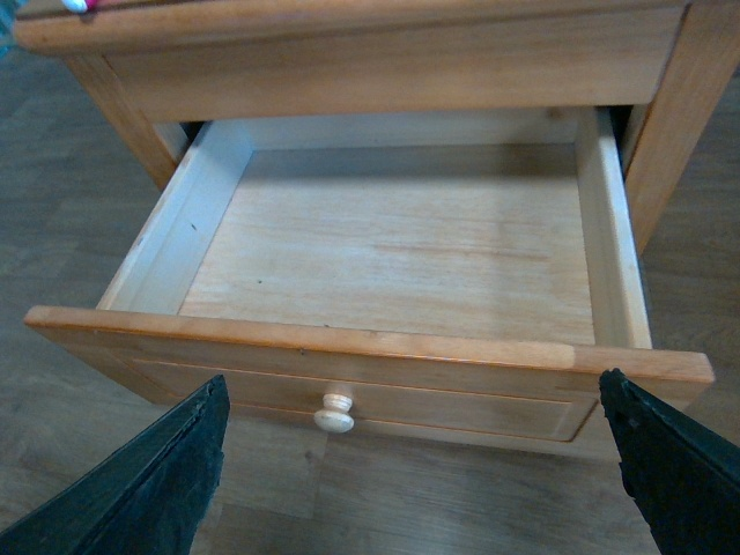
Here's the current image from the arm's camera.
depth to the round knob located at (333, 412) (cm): 27.9
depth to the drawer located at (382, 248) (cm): 40.3
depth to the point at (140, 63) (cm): 32.8
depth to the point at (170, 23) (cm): 28.9
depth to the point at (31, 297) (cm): 86.5
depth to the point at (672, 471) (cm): 7.9
